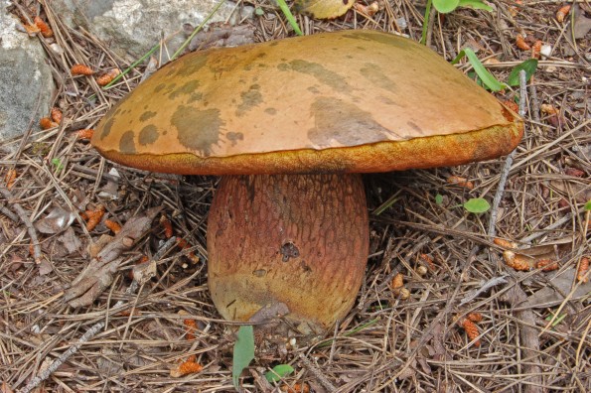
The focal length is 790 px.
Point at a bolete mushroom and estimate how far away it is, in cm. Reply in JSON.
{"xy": [300, 155], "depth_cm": 22.8}
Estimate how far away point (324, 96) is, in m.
0.235
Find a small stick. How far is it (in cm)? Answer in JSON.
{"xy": [507, 161], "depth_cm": 31.4}
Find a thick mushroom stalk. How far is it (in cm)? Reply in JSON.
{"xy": [287, 245], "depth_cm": 27.7}
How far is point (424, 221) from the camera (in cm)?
32.0
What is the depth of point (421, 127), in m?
0.230
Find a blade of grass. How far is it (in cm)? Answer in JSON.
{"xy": [480, 69], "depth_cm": 31.4}
